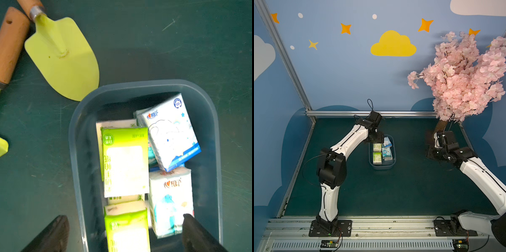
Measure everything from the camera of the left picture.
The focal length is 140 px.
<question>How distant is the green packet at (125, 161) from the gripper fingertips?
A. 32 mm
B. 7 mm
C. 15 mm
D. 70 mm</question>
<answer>D. 70 mm</answer>
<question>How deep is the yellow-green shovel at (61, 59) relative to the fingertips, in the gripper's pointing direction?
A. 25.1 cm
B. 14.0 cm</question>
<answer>B. 14.0 cm</answer>
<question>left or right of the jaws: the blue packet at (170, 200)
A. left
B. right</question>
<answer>B. right</answer>
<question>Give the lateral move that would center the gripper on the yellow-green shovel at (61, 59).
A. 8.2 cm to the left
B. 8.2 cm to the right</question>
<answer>A. 8.2 cm to the left</answer>
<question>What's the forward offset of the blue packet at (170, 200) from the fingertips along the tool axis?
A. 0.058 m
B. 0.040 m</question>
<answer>A. 0.058 m</answer>
